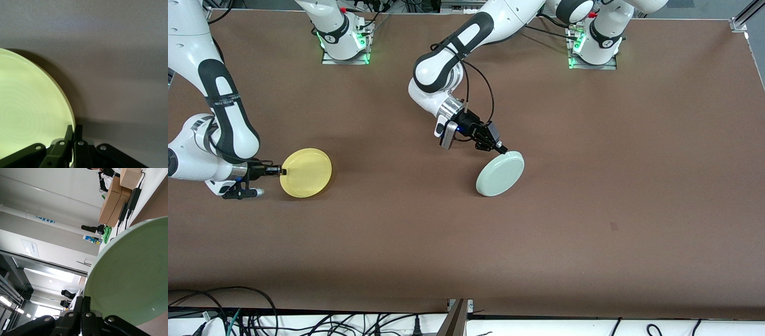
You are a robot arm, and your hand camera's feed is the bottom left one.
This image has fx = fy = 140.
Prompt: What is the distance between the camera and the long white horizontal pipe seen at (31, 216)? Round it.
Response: 264 cm

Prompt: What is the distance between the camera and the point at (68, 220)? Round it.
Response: 284 cm

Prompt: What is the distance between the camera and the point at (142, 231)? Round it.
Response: 14 cm

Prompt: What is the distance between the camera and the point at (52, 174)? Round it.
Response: 221 cm

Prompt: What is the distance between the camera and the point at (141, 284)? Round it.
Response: 20 cm

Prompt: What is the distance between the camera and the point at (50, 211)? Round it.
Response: 278 cm

